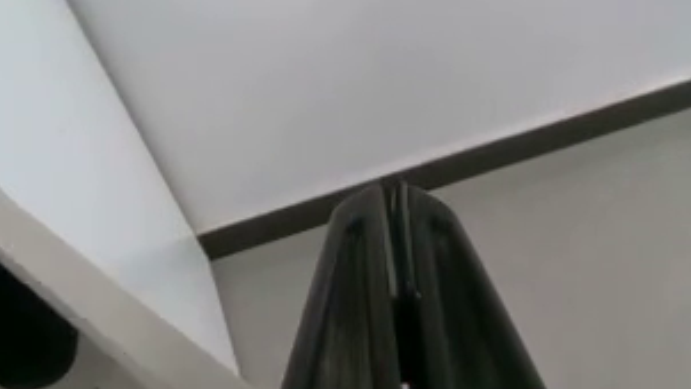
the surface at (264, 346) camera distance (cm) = 97.7
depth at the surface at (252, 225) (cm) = 105.5
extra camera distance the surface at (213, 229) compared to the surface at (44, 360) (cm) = 40.1
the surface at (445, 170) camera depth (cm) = 108.1
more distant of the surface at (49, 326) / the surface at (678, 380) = surface at (678, 380)
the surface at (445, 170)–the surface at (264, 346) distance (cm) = 35.7
